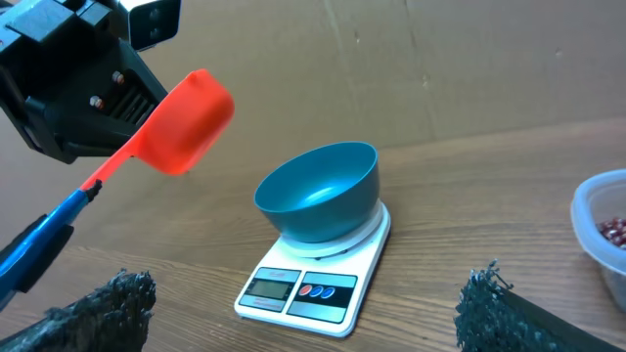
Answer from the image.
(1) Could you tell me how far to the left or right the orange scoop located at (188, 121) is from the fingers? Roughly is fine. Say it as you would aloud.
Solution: left: six centimetres
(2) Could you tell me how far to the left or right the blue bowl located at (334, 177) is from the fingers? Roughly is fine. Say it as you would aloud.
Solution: right: three centimetres
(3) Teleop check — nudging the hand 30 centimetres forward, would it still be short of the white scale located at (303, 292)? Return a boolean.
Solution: false
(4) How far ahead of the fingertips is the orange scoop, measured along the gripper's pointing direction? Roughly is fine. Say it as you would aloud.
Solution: nine centimetres
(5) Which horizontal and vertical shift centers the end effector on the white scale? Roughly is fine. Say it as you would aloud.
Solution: left: one centimetre, down: nineteen centimetres
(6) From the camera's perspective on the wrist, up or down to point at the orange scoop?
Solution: up
